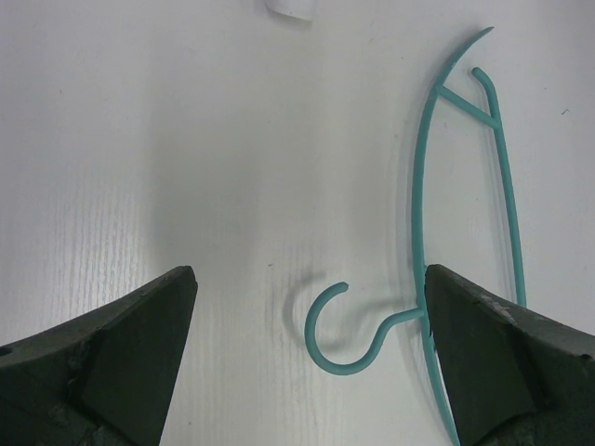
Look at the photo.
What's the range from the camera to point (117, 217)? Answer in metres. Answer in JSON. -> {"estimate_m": 0.232}
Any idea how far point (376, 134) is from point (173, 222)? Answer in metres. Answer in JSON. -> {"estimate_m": 0.147}
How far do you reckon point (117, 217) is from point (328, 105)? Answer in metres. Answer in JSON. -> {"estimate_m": 0.149}
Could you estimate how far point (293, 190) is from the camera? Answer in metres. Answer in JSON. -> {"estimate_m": 0.261}
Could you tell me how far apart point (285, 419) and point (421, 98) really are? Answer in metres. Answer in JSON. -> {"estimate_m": 0.240}
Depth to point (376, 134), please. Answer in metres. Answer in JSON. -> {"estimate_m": 0.277}
